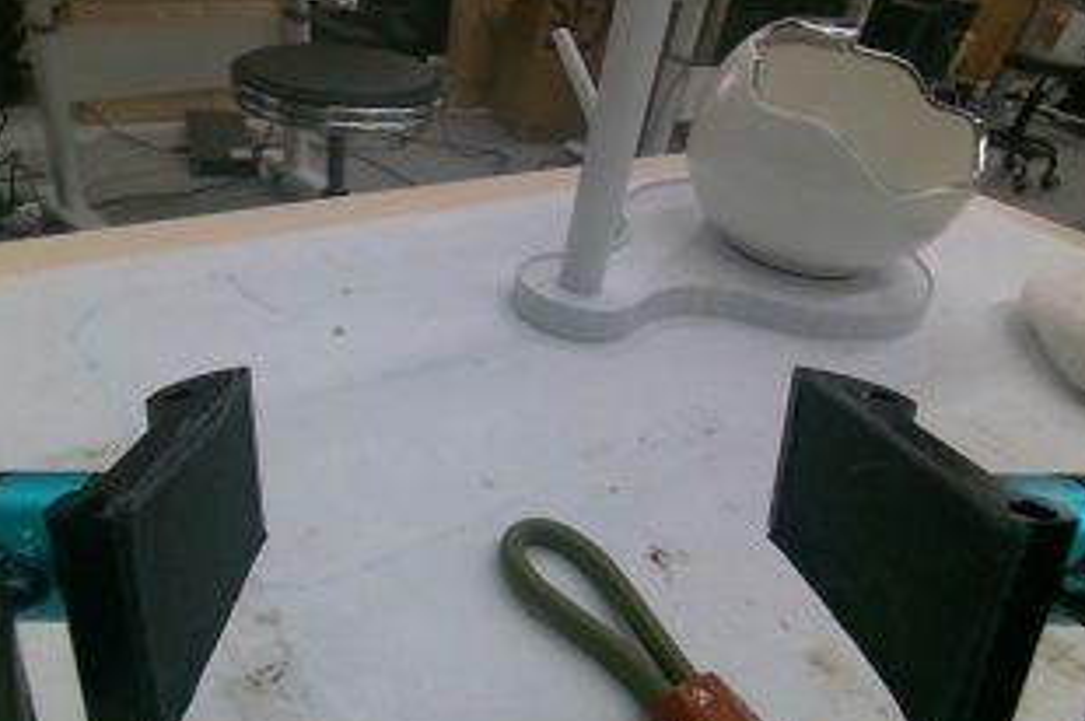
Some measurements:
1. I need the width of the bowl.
126 mm wide.
